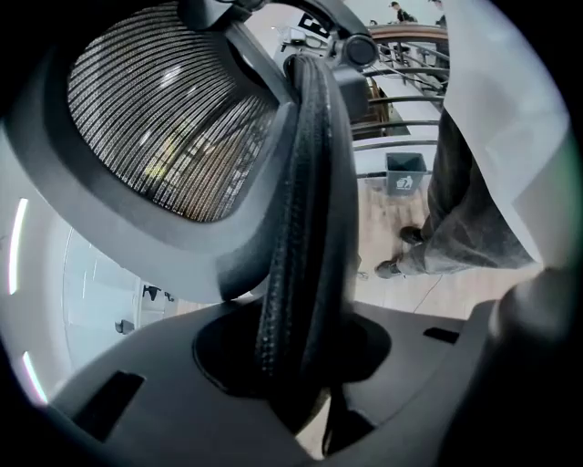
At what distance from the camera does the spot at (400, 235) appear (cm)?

80.5

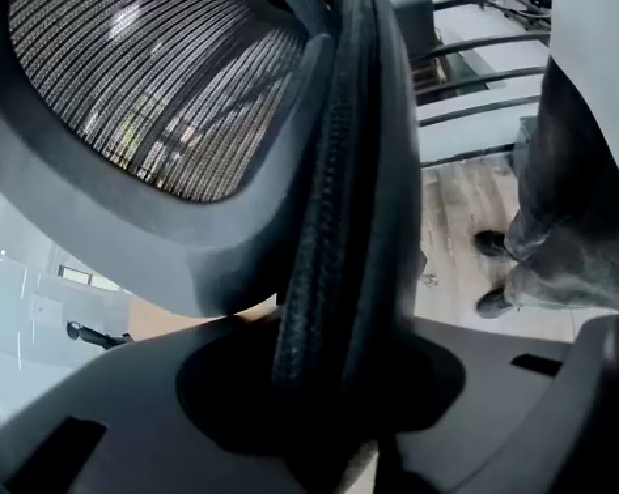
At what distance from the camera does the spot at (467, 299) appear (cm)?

74.6

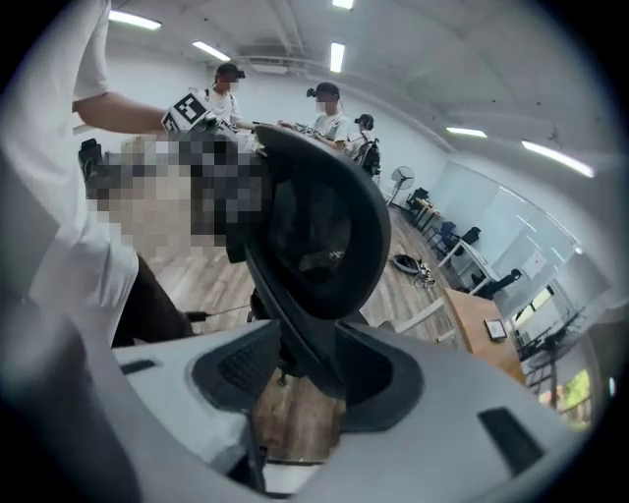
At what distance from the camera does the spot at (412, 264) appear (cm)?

213.8

